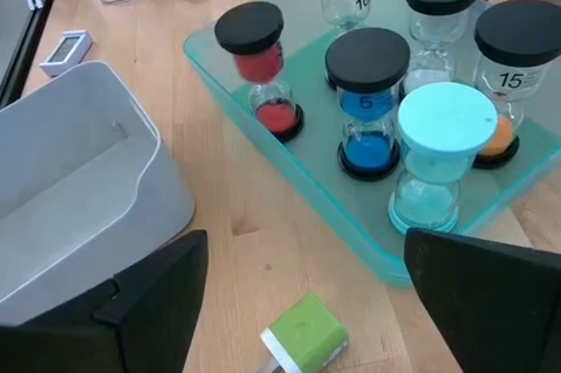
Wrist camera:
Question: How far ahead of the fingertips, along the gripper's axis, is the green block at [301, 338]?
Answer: Around 64 millimetres to go.

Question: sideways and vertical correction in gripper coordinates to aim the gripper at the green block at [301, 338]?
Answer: It's 3 millimetres to the right and 93 millimetres down.

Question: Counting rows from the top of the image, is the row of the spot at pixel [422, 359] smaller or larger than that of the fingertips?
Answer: The row number is larger for the spot at pixel [422, 359].

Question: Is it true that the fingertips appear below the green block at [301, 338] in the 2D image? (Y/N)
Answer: N.

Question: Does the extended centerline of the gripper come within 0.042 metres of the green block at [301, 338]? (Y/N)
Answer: N

